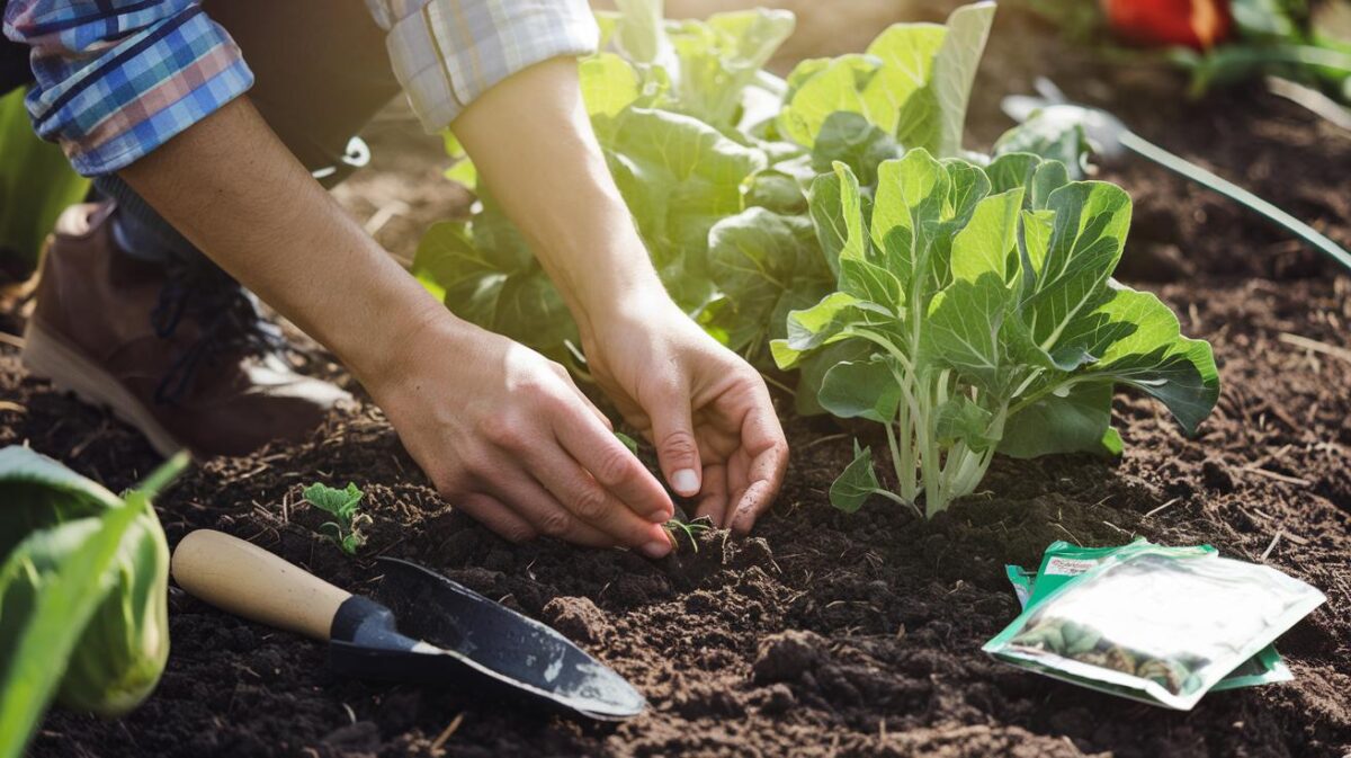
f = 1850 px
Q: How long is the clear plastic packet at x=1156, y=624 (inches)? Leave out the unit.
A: 7.3
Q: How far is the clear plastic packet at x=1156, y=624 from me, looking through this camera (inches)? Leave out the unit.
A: 39.5
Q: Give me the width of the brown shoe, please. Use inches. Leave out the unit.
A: 4.9
